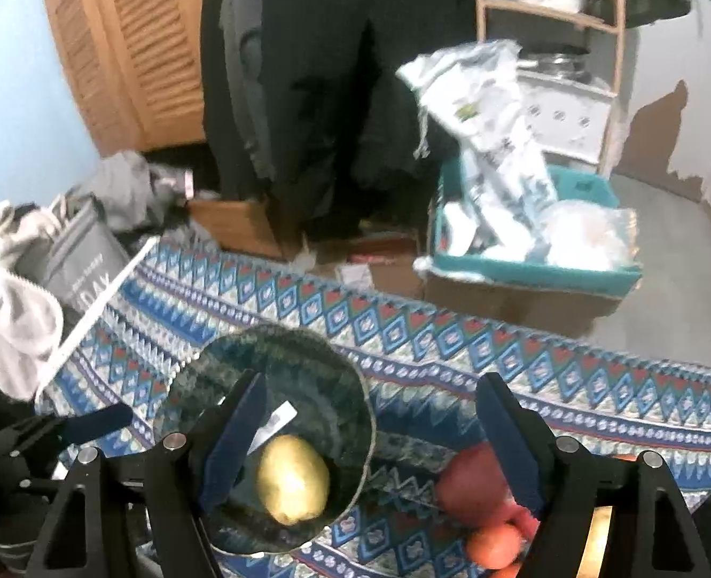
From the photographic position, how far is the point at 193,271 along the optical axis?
480mm

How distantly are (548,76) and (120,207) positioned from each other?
1024 millimetres

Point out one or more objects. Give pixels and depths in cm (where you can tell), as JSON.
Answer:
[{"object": "dark glass plate", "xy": [329, 373]}, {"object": "yellow pear", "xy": [292, 485], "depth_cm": 22.6}]

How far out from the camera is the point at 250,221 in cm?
87.2

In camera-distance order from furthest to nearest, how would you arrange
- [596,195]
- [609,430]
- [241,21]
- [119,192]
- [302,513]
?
[119,192], [596,195], [241,21], [609,430], [302,513]

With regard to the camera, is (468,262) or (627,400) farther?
(468,262)

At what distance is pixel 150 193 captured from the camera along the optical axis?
28.97 inches

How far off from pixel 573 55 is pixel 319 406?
82.1 cm

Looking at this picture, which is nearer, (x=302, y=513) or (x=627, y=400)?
(x=302, y=513)

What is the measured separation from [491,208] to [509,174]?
2.47 inches

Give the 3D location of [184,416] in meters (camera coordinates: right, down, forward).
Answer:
(-0.204, 0.149, 0.331)

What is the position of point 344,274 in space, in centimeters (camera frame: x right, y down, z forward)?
(-2.5, -3.1, 73.1)

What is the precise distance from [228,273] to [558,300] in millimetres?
504

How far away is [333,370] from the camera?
31.1 centimetres

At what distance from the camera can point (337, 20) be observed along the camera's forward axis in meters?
0.364

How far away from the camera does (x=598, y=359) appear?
0.280 m

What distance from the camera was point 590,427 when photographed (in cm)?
25.4

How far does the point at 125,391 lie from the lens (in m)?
0.370
